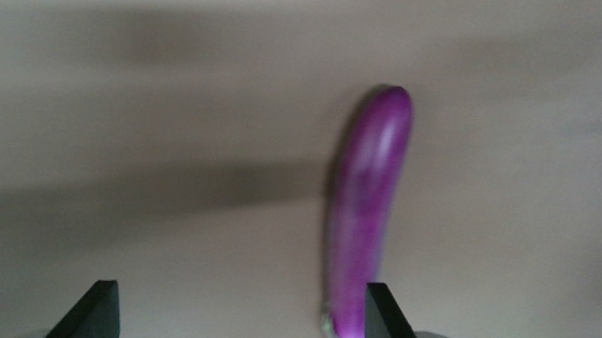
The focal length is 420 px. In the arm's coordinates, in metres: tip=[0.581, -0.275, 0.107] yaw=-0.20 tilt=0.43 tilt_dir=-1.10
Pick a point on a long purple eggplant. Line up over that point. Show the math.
Long purple eggplant: pixel (371, 156)
Going straight down, the gripper lands at: (204, 165)
Error right in the image ≈ 0.100 m
Error up in the image ≈ 0.005 m
Image right, in the arm's axes = (cos(yaw), sin(yaw)) = (cos(-0.20), sin(-0.20)) = (0.980, -0.199)
Image up, in the arm's axes = (-sin(yaw), cos(yaw)) = (0.199, 0.980)
Move = error right × image right + error up × image up = 0.100 × (0.980, -0.199) + 0.005 × (0.199, 0.980) = (0.099, -0.015) m
Target = tip + move = (0.581, -0.275) + (0.099, -0.015) = (0.680, -0.290) m
Distance to move = √(0.099² + (-0.015)²) = 0.100 m
Lined up before the move (within 0.02 m)? 0.100 ≥ 0.02, so no
